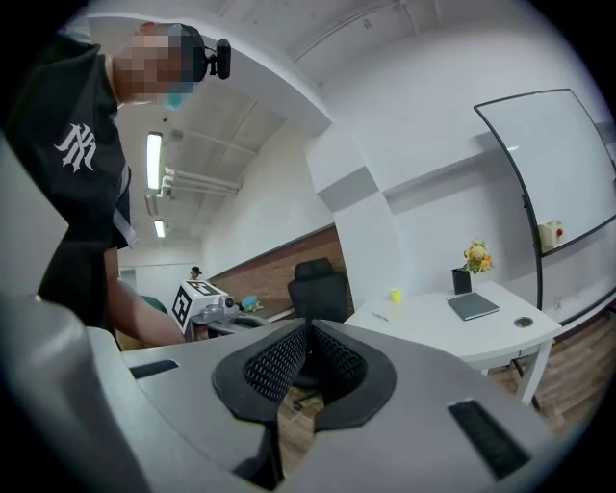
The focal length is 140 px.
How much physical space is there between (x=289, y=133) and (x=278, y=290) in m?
2.08

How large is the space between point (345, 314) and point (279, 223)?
1.19m

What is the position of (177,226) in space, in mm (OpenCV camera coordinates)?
(-3823, -645, 3325)

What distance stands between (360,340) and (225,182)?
283.7cm

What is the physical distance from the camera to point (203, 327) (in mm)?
180

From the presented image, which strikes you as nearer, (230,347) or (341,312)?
(230,347)

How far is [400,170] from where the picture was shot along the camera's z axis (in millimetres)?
806

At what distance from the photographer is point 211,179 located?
1974 mm

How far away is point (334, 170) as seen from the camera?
93.7 centimetres

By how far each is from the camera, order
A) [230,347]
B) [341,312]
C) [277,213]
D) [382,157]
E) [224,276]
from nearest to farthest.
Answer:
[230,347] → [382,157] → [341,312] → [277,213] → [224,276]

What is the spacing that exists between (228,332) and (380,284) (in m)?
0.95

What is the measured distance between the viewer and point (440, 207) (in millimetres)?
775

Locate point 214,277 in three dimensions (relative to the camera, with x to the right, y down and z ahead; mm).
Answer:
(-2795, 851, 3773)

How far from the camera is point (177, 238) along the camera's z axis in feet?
12.28

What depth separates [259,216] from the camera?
1.94 metres

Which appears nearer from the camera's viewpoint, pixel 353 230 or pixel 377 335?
pixel 377 335

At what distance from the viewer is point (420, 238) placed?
0.88 metres

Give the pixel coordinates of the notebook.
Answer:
[472,305]
